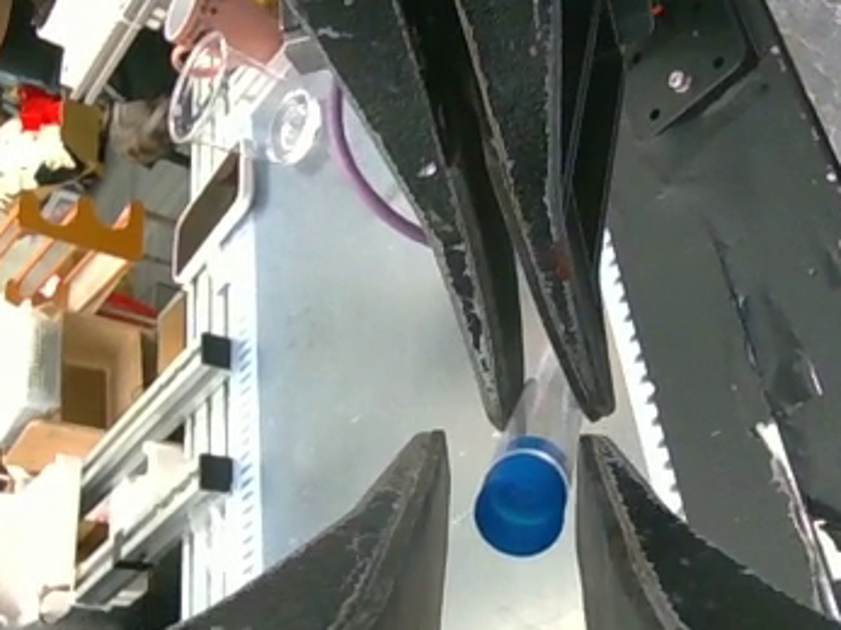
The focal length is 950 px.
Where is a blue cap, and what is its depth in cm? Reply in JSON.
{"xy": [522, 500], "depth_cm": 13.1}
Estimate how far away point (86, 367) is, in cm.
263.7
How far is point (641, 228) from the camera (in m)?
0.461
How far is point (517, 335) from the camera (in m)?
0.172
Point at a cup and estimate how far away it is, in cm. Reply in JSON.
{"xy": [204, 6], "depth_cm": 81.9}
